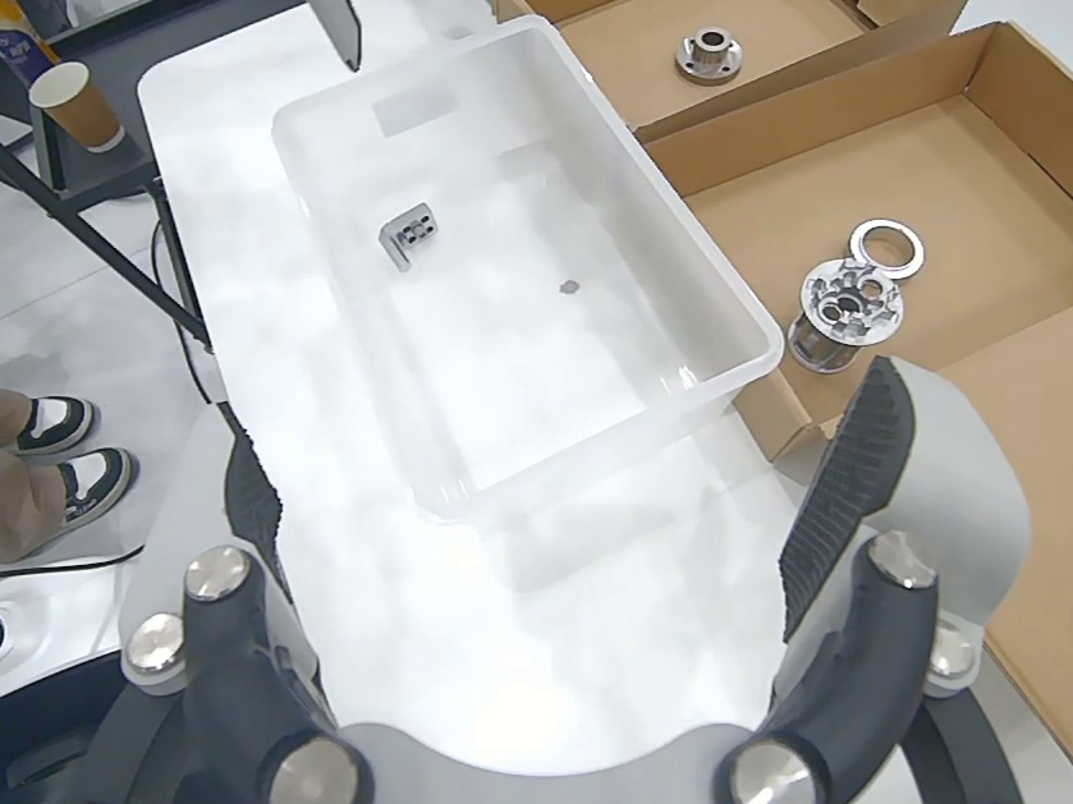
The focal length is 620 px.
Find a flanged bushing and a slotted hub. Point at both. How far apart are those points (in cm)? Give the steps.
Flanged bushing: at (710, 53), depth ≈ 50.9 cm
Slotted hub: at (845, 309), depth ≈ 35.8 cm
Gap in the image plane ≈ 22.8 cm
Depth gap = 50.9 - 35.8 = 15.1 cm
Distance = sqrt(gap in the image plane^2 + depth gap^2) = sqrt(22.8^2 + 15.1^2) = 27.3 cm
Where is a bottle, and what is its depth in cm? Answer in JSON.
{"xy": [7, 26], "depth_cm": 84.4}
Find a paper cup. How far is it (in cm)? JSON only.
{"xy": [81, 100], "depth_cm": 90.6}
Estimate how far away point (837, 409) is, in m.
0.387
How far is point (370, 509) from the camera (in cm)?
36.6
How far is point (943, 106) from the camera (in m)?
0.497
